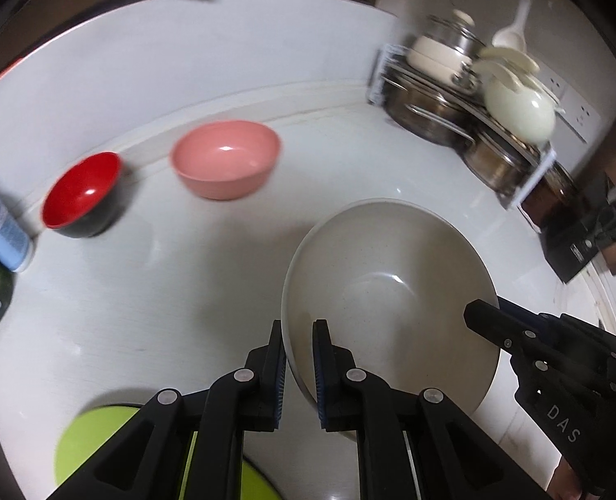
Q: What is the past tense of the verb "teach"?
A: Taught
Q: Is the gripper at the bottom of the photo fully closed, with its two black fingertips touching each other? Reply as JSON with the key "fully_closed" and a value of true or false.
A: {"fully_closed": false}
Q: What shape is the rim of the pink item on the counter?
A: Round
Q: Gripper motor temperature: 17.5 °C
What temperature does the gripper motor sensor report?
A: The gripper motor sensor reports 17.5 °C.
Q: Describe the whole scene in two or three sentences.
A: Black gripper parts reach in over a white countertop, around a large off-white bowl. A pink bowl and a bowl with a red inside sit further back, and part of something bright green shows at the bottom left. Metal pots and cream-coloured cookware are on a rack at the upper right.
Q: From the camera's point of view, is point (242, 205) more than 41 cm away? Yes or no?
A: no
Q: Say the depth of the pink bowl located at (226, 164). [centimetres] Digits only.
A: 28.1
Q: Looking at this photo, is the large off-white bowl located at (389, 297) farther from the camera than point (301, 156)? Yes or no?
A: no
